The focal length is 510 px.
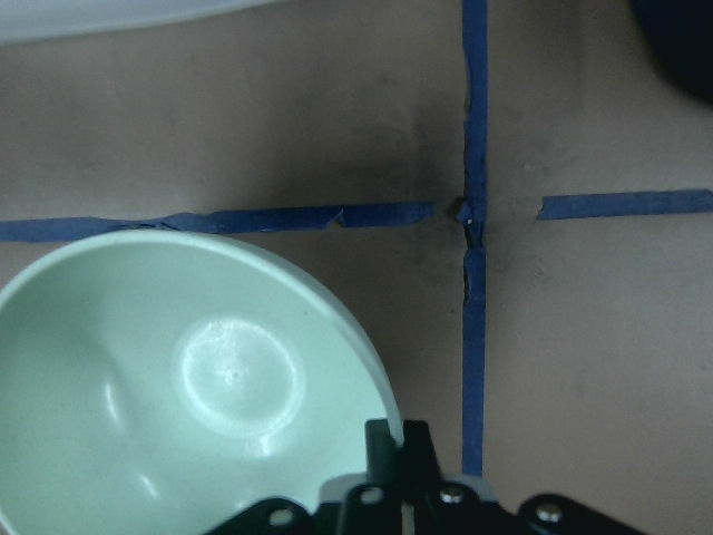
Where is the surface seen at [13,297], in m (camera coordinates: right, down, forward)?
(-0.104, 0.010, 0.153)

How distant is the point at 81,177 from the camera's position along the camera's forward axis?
0.22m

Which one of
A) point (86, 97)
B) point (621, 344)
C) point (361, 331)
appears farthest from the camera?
point (621, 344)

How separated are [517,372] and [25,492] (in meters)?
0.20

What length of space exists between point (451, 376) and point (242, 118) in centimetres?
14.8

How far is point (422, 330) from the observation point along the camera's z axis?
235 millimetres

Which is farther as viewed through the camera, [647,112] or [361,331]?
[647,112]

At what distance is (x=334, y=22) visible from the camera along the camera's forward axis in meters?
0.20

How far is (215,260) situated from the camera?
0.559 ft

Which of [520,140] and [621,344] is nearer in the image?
[520,140]

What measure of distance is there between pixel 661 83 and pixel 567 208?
2.45 inches

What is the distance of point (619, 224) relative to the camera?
0.23 metres

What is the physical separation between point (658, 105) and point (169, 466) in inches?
9.69

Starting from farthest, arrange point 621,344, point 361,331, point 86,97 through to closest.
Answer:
point 621,344, point 86,97, point 361,331

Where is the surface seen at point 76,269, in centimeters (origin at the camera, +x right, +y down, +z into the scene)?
(-9.0, 0.2, 16.1)

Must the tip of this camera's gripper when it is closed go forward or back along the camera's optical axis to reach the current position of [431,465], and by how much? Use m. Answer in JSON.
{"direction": "back", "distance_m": 0.030}

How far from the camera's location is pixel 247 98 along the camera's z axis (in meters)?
0.21

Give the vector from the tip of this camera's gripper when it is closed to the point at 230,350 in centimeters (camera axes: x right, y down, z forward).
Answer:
(-6.4, -2.6, 4.6)

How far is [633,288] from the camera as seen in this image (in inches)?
9.10

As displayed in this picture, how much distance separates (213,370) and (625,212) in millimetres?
187

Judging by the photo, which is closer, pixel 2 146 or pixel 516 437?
pixel 2 146

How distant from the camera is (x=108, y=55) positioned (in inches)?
8.17

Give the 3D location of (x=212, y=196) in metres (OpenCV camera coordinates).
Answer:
(-0.065, -0.029, 0.221)

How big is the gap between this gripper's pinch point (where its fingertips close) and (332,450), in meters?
0.04

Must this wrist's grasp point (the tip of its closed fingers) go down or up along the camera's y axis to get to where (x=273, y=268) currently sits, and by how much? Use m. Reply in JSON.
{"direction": "up", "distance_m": 0.059}

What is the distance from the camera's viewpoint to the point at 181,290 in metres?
0.18

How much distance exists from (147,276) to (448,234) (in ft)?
0.40
